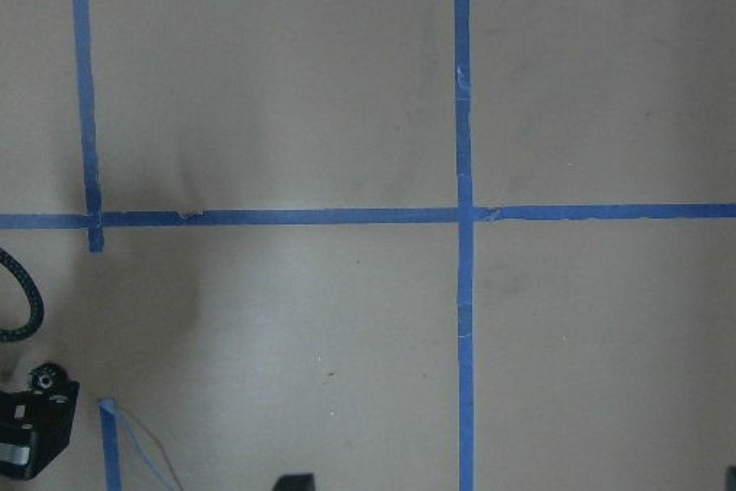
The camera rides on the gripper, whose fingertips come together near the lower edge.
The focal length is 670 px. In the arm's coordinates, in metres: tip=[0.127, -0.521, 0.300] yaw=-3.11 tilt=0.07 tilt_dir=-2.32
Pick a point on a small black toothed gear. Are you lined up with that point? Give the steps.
Small black toothed gear: at (47, 377)
Where the gripper would land: (465, 299)
Offset right in the image ~ -0.282 m
Offset up in the image ~ -0.044 m
Image right, in the arm's axes = (cos(yaw), sin(yaw)) = (cos(-3.11), sin(-3.11)) = (-1.000, -0.032)
Image up, in the arm's axes = (-sin(yaw), cos(yaw)) = (0.032, -1.000)
Move = offset right * image right + offset up * image up = -0.282 * (-1.000, -0.032) + (-0.044) * (0.032, -1.000) = (0.281, 0.053) m
Goal = tip + move = (0.127, -0.521) + (0.281, 0.053) = (0.408, -0.468) m
Length of the move = sqrt(0.281**2 + 0.053**2) = 0.286 m
Lined up (within 0.02 m)? 0.286 >= 0.02, so no
